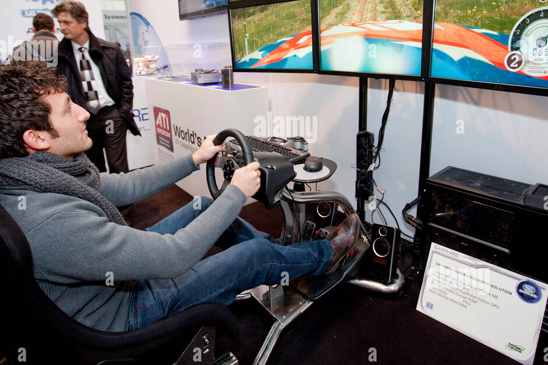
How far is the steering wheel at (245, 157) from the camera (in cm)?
139.7
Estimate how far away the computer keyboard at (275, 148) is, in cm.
178.1
